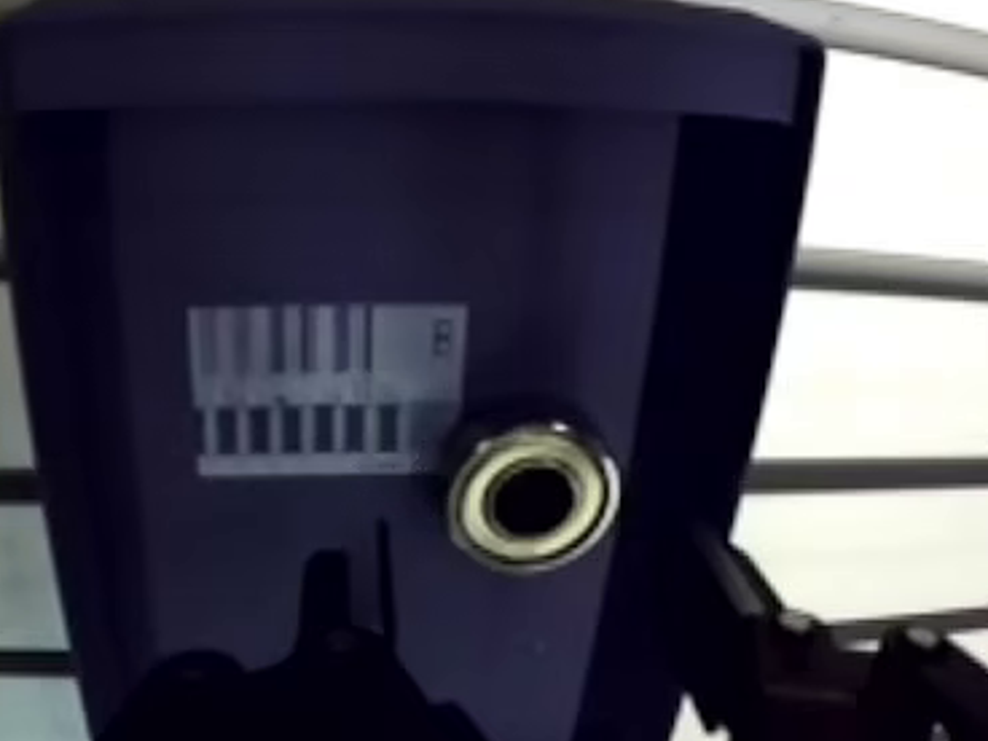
Q: how long the barcode label near (323, 382) in real life
Answer in millimeters.
A: 50 millimetres.
Q: How far away does the barcode label near (323, 382) sit from the point where this was shot? Answer in millimeters.
A: 190 millimetres.
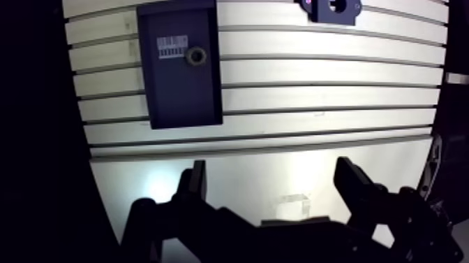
Q: How far away does the barcode label near (173, 44) sit from the point where this was shot? Answer in millimeters.
A: 418 millimetres.
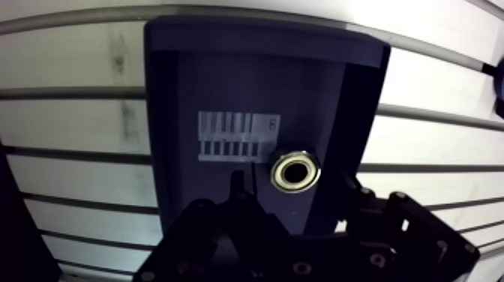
Q: How far away does the barcode label near (237, 134) sit from the point where this was shot? Answer in millimeters.
A: 181 millimetres.
